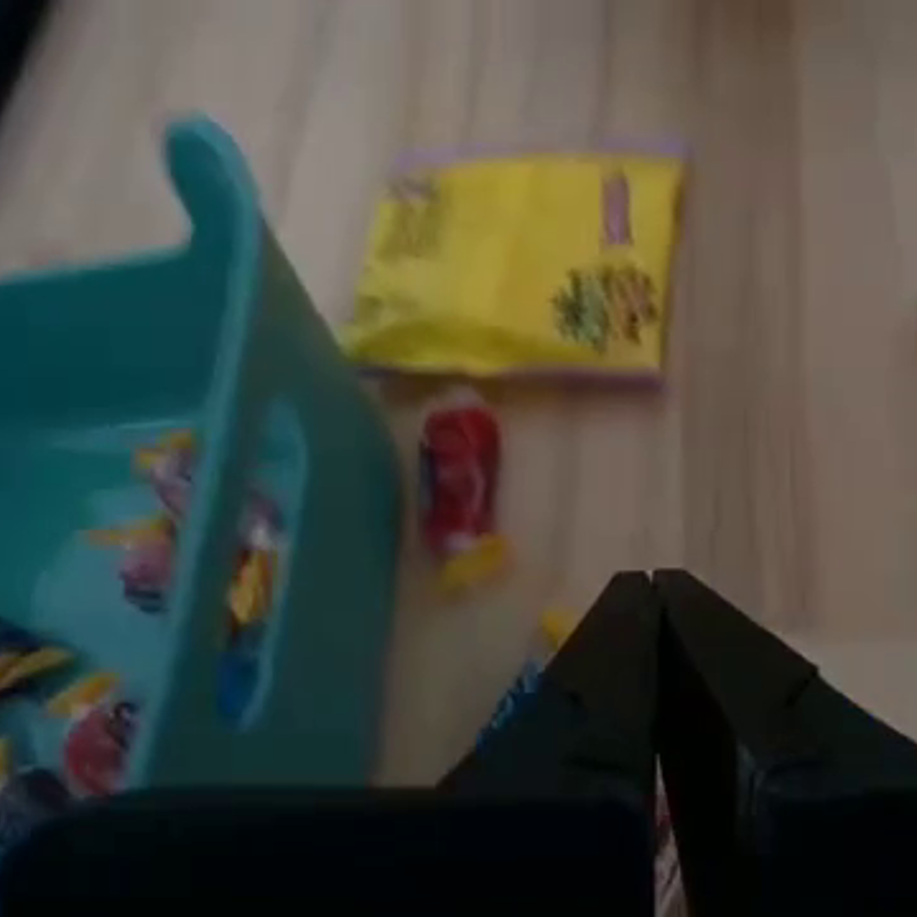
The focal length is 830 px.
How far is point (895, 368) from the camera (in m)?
0.168
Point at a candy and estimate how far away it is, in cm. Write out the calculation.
Location: (459, 429)
Endpoints: (422, 490), (496, 487)
Size in pixels = √((496 - 422)² + (490 - 487)²) = 74 px
Physical size ≈ 1.6 cm
Distance = focal length · physical size / size in pixels = 830 · 1.6 / 74 = 17.9 cm
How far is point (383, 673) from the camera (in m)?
0.167
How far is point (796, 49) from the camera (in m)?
0.209
